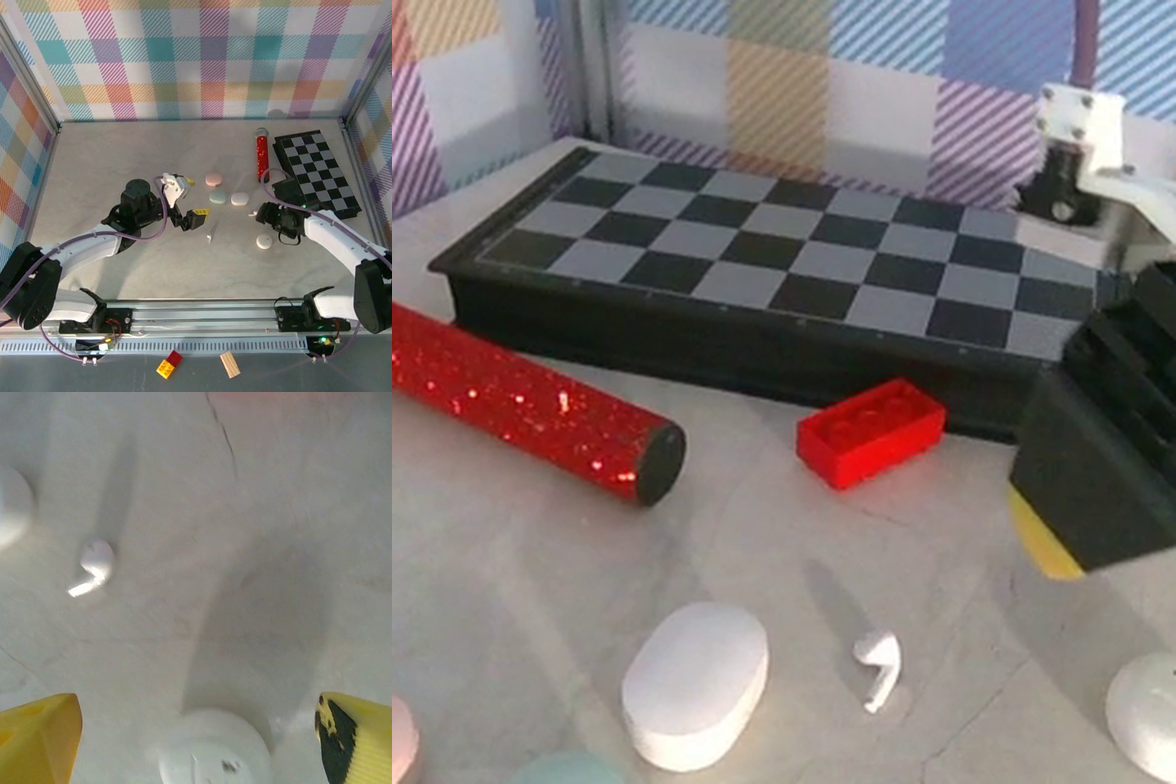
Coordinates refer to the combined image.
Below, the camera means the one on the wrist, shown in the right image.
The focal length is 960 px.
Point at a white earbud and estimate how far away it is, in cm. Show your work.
Location: (884, 661)
Edges: (874, 635), (885, 699)
Apparent span = sqrt((885 - 874)^2 + (699 - 635)^2) = 65 px
True span: about 2.3 cm
Distance from the camera = focal length * true span / apparent span = 960 * 2.3 / 65 = 34.0 cm
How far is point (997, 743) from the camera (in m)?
0.330
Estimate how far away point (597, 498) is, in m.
0.420
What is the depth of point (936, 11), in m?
0.663
